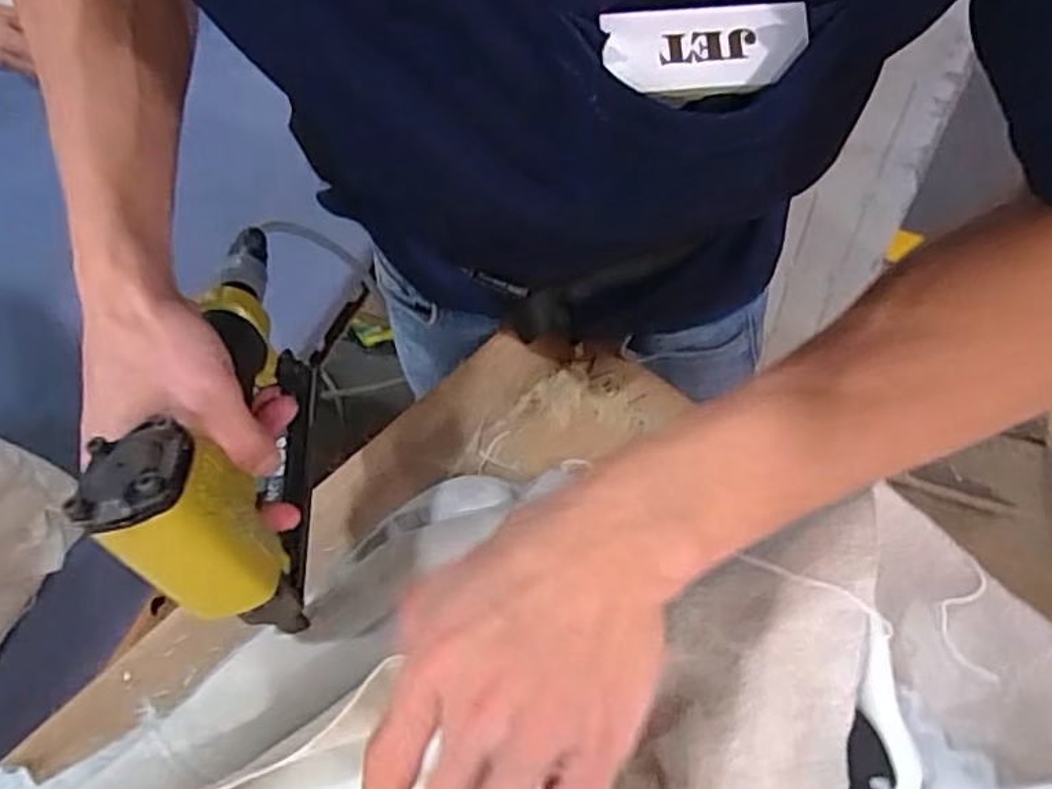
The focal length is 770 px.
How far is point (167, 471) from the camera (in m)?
0.381
